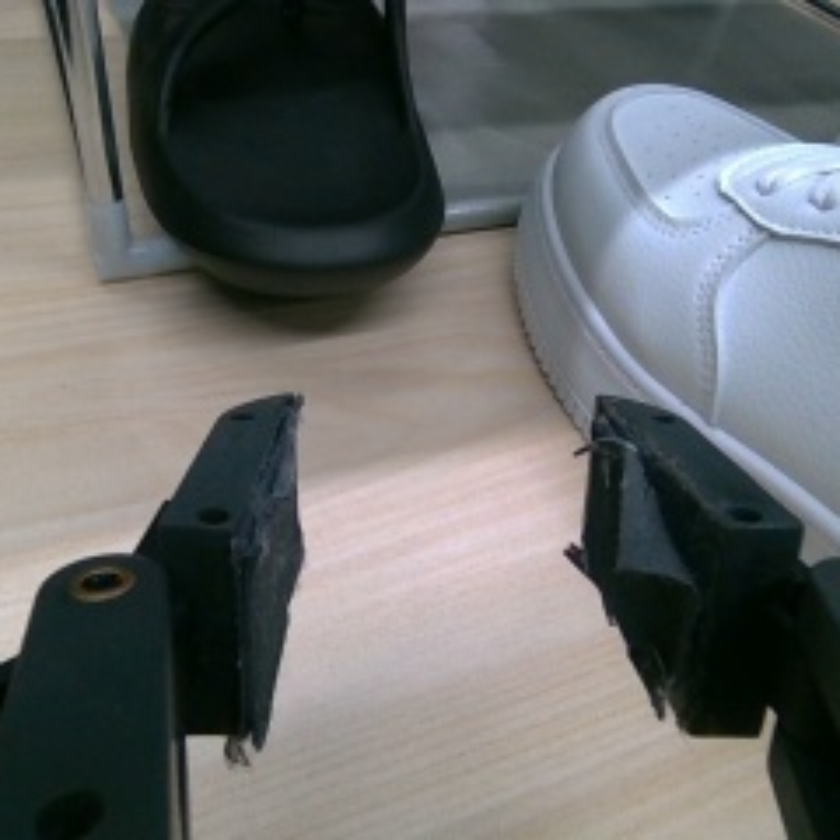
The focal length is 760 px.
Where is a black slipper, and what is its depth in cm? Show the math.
Pixel: (281, 141)
Edge pixels: (134, 148), (428, 148)
Span in the image = 428 - 134 = 294 px
True span ≈ 9.2 cm
Depth = focal length × true span / span in the image = 760 × 9.2 / 294 = 23.8 cm
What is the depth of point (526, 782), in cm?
14.7
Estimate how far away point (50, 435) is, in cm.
19.4
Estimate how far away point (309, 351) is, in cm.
22.6
